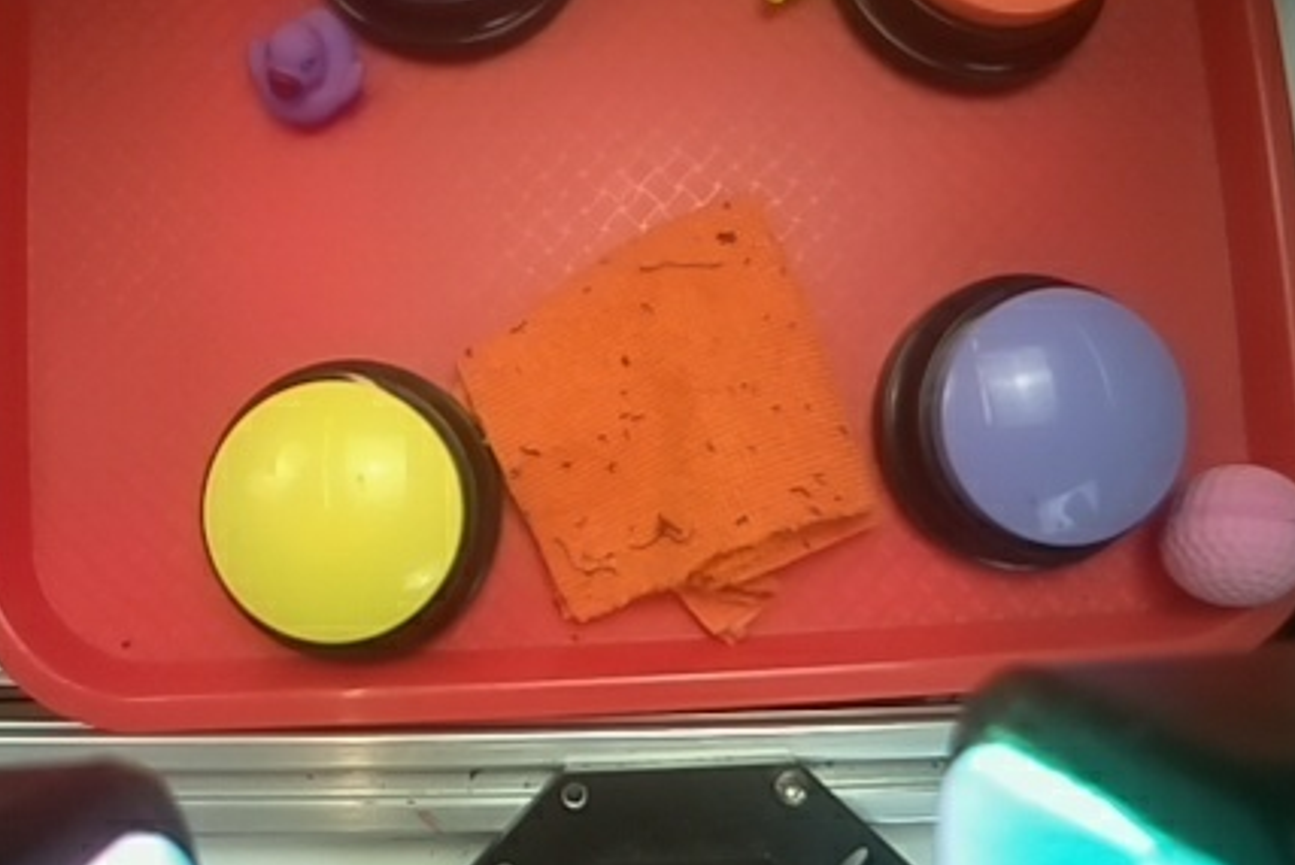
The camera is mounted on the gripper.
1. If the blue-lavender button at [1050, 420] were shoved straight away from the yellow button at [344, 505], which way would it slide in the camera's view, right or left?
right
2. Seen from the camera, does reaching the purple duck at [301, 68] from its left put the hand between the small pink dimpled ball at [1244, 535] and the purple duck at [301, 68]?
no
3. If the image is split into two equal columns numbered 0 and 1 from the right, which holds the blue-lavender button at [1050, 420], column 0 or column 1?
column 0
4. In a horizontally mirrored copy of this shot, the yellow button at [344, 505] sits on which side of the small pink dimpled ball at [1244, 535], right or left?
right
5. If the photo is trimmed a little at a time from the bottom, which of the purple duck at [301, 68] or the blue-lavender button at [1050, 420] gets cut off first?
the blue-lavender button
